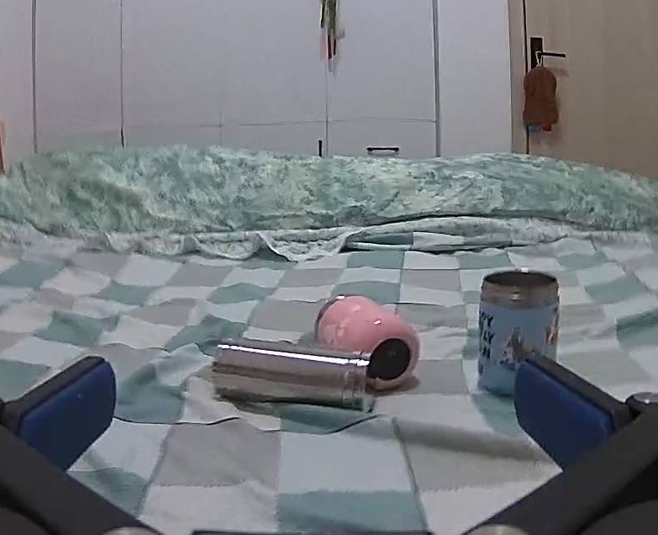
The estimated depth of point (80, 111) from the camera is 2.50 m.
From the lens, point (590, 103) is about 2.34 m away.
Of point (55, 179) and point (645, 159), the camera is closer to point (55, 179).
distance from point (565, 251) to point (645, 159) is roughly 1.54 m
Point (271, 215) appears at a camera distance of 1.34 m.
